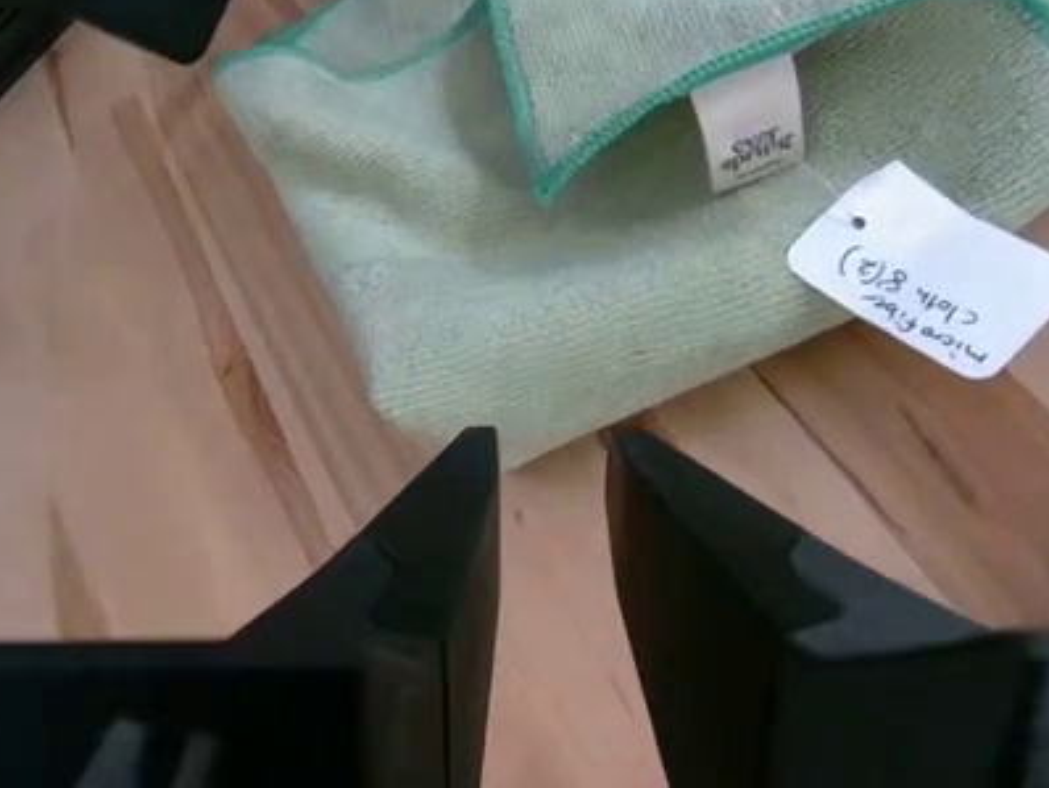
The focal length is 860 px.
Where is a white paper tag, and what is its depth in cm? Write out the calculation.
Location: (923, 270)
Edge pixels: (829, 209), (1035, 331)
Apparent size = √((1035 - 829)² + (331 - 209)²) = 239 px
Actual size ≈ 4.9 cm
Distance = focal length × actual size / apparent size = 860 × 4.9 / 239 = 17.6 cm
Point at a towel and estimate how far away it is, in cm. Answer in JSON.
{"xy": [467, 119], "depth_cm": 26.1}
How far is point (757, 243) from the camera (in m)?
0.202
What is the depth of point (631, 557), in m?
0.093
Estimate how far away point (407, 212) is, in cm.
25.0
